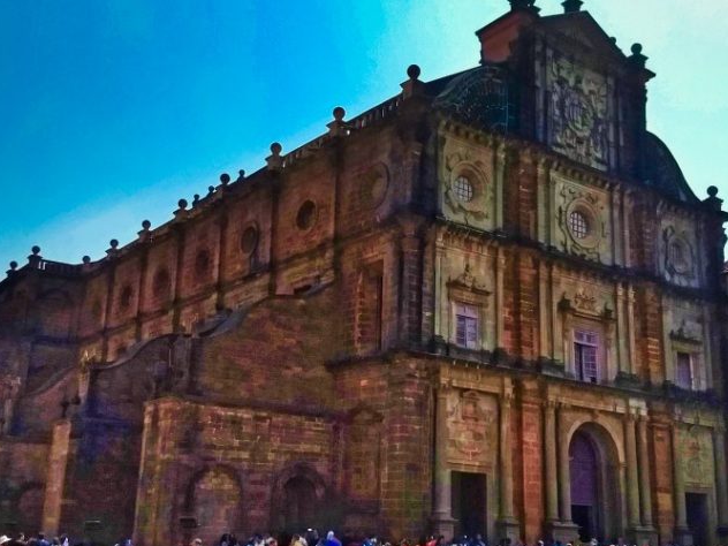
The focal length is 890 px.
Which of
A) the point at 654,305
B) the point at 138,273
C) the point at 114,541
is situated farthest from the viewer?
the point at 138,273

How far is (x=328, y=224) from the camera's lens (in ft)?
91.0

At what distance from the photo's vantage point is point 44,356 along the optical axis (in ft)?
135

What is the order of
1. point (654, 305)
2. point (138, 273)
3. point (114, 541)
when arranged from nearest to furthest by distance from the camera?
point (114, 541) < point (654, 305) < point (138, 273)

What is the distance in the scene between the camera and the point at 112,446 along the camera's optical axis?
83.1 feet

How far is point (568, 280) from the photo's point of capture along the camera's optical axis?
1118 inches

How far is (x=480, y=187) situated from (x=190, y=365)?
1025 cm

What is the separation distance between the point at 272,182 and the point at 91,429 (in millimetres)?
10482

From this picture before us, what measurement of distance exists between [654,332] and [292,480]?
13.7 m

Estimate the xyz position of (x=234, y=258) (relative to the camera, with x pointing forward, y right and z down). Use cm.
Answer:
(3254, -475, -52)

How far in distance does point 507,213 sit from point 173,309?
14.7 metres

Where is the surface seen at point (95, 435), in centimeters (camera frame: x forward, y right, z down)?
(2504, -764, 463)

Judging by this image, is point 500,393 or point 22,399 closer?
point 500,393

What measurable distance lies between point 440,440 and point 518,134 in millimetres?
10267

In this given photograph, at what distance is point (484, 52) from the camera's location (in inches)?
1233

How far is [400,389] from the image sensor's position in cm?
2342

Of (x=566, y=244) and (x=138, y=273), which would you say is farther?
(x=138, y=273)

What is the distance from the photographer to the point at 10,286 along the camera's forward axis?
41.4 meters

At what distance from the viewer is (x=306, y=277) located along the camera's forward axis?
2817 cm

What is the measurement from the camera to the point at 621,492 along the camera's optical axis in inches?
1073

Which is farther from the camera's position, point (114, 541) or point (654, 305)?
point (654, 305)

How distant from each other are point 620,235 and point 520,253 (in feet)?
17.2

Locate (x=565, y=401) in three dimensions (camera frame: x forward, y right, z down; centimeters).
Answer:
(2660, 605, 387)
